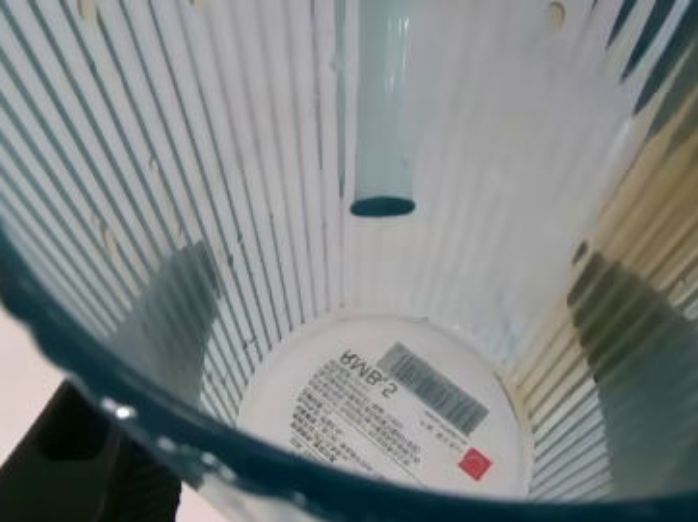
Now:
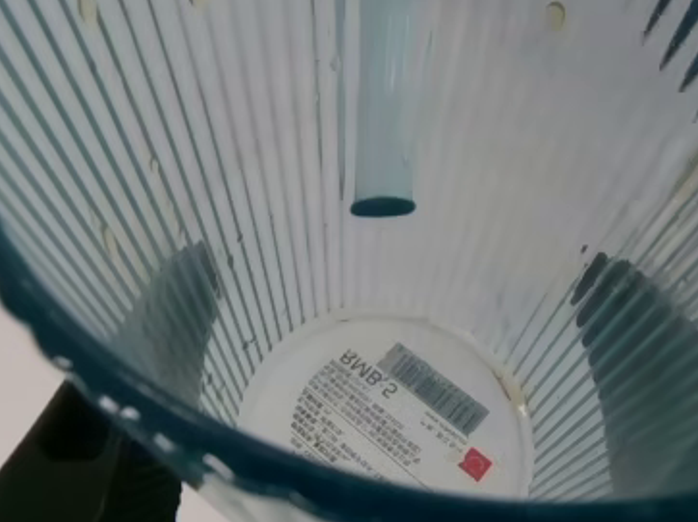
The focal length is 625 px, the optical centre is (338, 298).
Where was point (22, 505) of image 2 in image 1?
on the gripper
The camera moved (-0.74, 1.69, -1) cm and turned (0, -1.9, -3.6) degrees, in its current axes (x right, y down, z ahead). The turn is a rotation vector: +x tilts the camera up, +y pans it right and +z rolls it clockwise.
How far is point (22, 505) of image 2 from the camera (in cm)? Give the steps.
In image 1: it moves with the camera, so can't triangulate
Depth ≈ 7.3 cm
